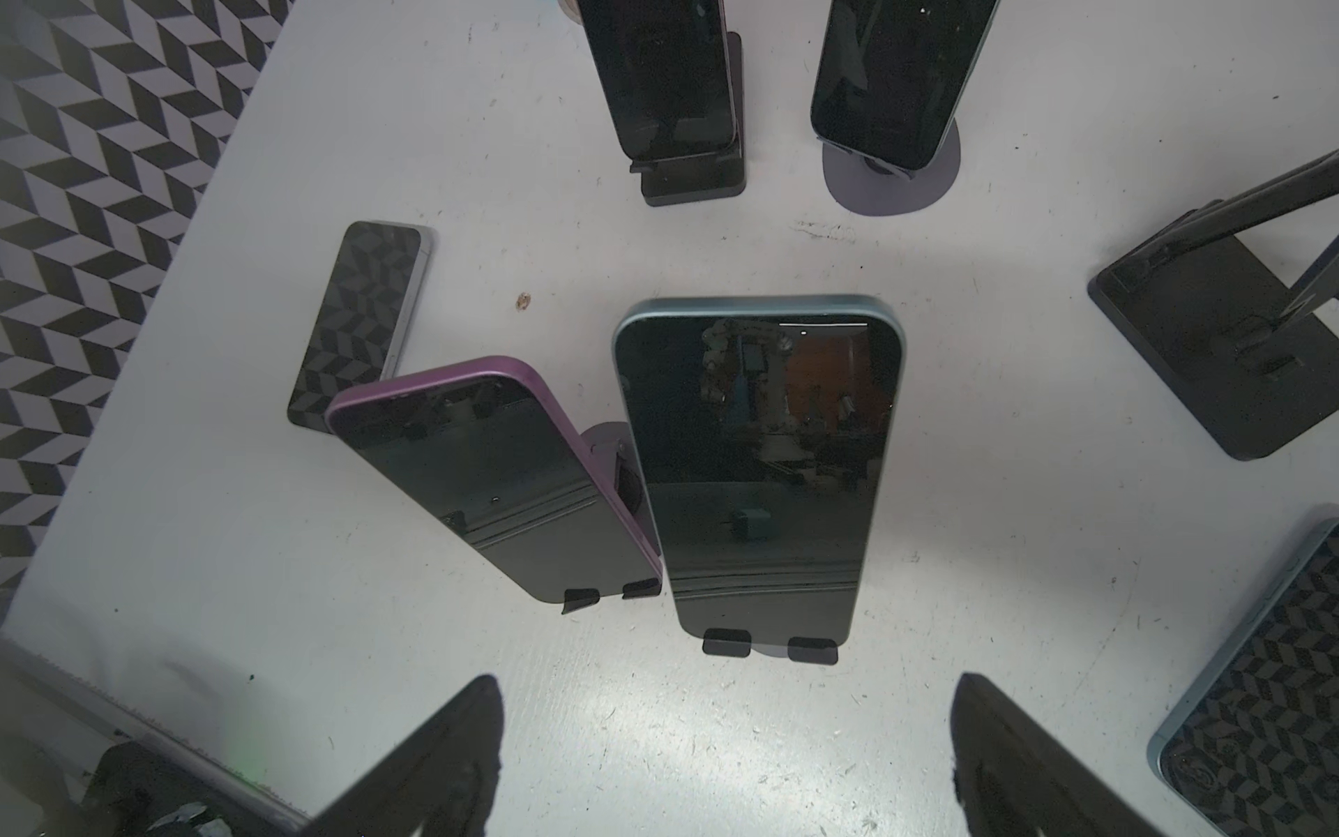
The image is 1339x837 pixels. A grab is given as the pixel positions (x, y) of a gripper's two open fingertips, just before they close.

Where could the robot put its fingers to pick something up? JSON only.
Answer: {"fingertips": [[376, 496], [557, 339]]}

